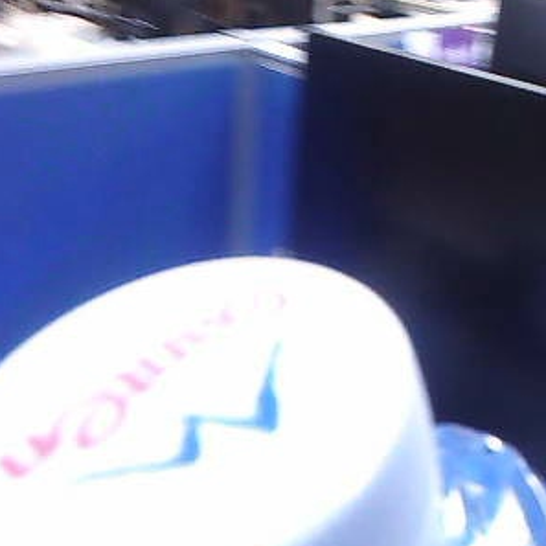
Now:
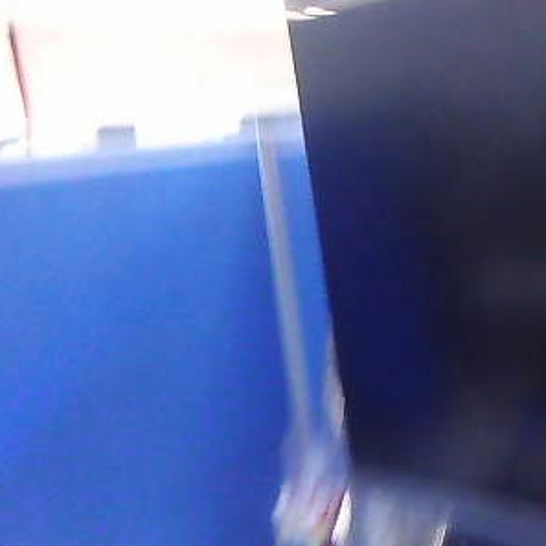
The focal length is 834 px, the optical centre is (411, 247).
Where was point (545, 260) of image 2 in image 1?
[453, 301]
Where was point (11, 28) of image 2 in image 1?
out of view
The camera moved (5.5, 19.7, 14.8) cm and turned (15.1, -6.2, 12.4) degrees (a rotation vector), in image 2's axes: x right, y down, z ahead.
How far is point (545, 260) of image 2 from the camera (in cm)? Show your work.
Same point in image 1: (453, 301)
Lens distortion: small
Without the rotation = (453, 301) rotated by (-15.1, 6.2, -12.4) degrees = (585, 510)
Disparity in y = 510 - 260 = 250 px
Pixels from centre = 510 - 247 = 263 px
Depth = (focal length * move down - pixels from centre * move ahead) / disparity = (834 * 19.7 - 263 * 14.8) / 250 = (16429.8 - 3892.4) / 250 = 12537.4 / 250 = 50.1 cm
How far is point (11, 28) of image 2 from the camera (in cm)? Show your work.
Same point in image 1: out of view, so can't triangulate
Depth: about 398.9 cm
